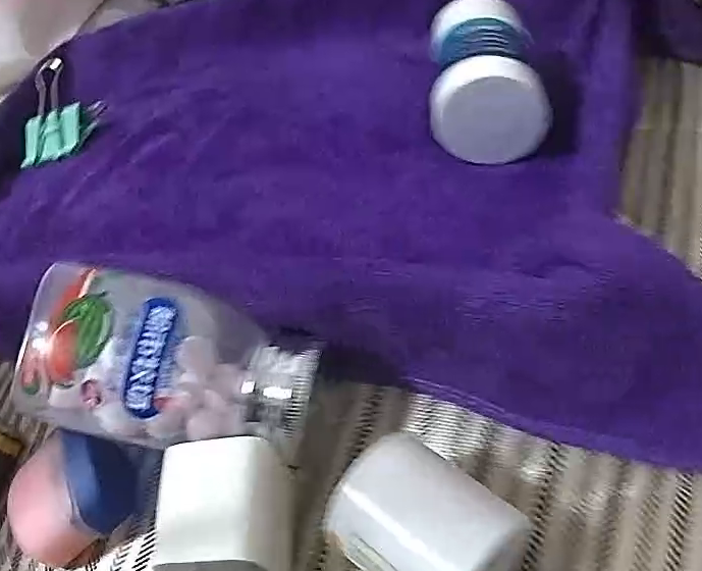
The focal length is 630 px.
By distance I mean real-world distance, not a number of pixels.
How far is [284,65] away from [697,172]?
0.653 feet

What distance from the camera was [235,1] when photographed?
0.318 m

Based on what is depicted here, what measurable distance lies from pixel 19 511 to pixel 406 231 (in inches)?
5.46

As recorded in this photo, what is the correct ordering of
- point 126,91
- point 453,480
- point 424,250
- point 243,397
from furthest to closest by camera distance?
point 126,91 → point 424,250 → point 243,397 → point 453,480

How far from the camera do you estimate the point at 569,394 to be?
5.00 inches

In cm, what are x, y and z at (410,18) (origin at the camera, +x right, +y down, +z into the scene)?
(2.1, -13.1, 28.6)

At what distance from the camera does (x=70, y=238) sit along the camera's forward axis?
25.2 cm

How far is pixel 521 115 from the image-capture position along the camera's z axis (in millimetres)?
191

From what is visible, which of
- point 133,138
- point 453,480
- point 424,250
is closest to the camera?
point 453,480

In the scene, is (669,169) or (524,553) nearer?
(524,553)

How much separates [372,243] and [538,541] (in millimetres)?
105

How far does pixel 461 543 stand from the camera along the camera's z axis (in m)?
0.099

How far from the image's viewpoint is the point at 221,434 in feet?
0.445

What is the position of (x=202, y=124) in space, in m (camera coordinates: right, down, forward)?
(-0.071, -0.077, 0.282)

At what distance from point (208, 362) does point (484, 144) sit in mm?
115

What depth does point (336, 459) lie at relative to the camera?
150mm

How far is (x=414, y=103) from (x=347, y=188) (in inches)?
2.22

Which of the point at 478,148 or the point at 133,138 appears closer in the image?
the point at 478,148

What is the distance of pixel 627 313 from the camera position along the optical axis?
4.65 inches

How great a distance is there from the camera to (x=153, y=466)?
0.161 m

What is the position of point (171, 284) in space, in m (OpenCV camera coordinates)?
(-0.044, -0.002, 0.151)

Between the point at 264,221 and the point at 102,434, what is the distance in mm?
97

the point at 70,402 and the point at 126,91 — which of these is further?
the point at 126,91
